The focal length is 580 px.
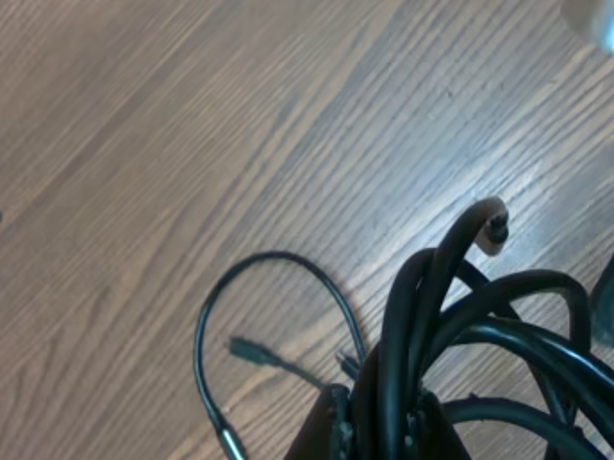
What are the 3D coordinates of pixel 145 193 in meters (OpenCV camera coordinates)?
(-0.111, -0.026, 0.429)

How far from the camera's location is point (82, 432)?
0.419 metres

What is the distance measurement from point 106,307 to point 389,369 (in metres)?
0.371

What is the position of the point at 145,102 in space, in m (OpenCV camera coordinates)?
(-0.115, -0.093, 0.439)

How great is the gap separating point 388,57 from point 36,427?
0.349m

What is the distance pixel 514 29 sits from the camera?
358mm

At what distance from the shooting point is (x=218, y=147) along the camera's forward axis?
41.5cm

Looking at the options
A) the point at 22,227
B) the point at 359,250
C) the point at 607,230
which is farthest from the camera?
the point at 22,227

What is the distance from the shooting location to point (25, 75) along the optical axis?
477mm

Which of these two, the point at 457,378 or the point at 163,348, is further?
the point at 163,348

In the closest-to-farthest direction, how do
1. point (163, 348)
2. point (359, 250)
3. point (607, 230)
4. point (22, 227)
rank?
1. point (607, 230)
2. point (359, 250)
3. point (163, 348)
4. point (22, 227)

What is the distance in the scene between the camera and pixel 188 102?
1.404ft

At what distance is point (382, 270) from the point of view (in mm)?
366

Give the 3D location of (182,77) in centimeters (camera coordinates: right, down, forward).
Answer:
(-8.7, -11.0, 43.2)

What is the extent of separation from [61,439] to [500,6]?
16.32 inches

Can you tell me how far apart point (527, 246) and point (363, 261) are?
10.3 centimetres

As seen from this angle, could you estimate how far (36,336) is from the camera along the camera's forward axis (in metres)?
0.441

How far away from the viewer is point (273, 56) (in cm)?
41.1

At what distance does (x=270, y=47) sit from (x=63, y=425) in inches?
11.66

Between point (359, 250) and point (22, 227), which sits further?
point (22, 227)

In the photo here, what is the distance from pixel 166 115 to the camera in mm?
432

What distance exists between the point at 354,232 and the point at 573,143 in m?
0.149

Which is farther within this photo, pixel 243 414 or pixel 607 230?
pixel 243 414
